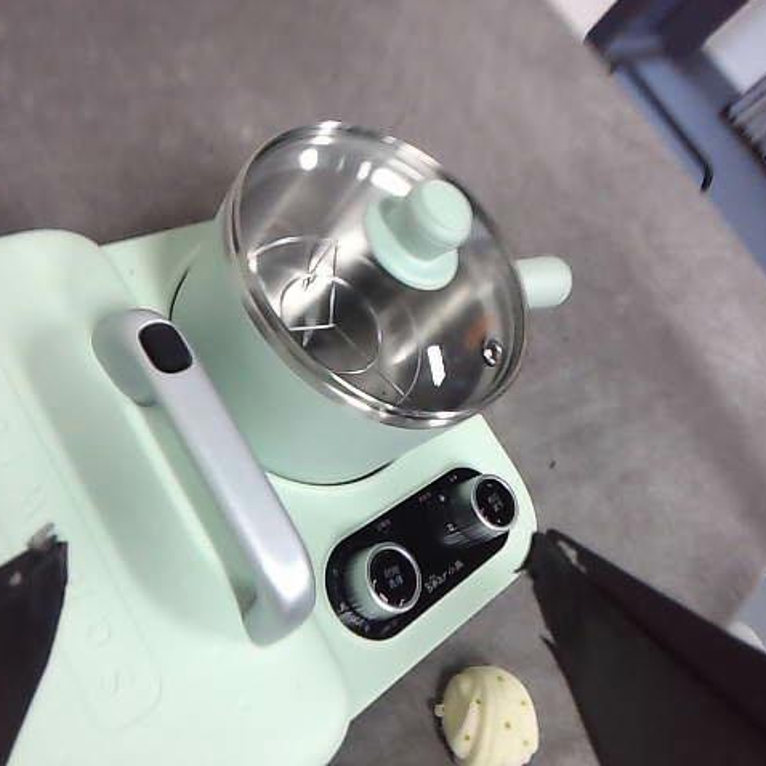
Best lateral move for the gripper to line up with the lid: right.
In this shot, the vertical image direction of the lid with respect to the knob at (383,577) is up.
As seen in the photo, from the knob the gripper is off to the left.
